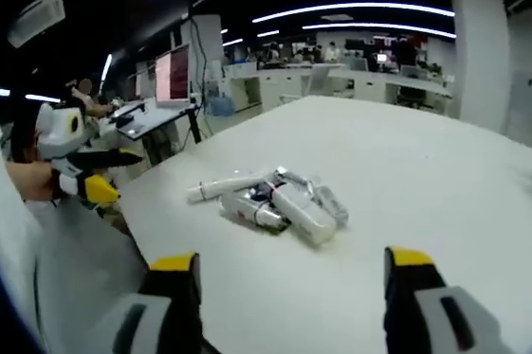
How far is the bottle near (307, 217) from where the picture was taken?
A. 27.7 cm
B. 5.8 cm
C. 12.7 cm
A
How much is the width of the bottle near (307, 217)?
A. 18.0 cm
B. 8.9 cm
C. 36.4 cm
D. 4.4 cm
D
